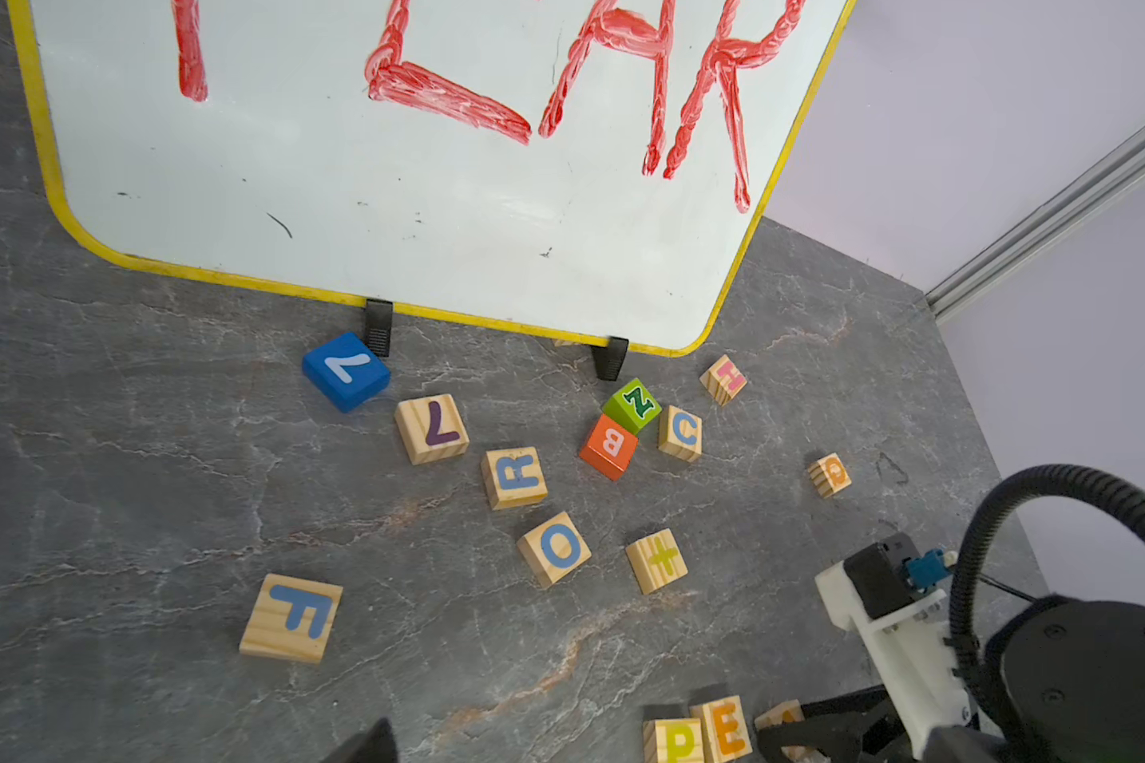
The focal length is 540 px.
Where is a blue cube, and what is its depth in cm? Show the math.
Location: (344, 370)
Endpoints: (323, 392), (368, 350)
Span in the image = √((368 - 323)² + (392 - 350)²) = 62 px
Actual span ≈ 3.1 cm
Distance from the camera = focal length × actual span / span in the image = 540 × 3.1 / 62 = 27.0 cm
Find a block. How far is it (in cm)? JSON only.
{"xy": [291, 622], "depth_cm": 23.0}
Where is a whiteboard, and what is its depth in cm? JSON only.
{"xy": [243, 174], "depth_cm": 24.7}
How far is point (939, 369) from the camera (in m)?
0.724
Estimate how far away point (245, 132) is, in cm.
23.9
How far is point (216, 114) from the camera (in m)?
0.232
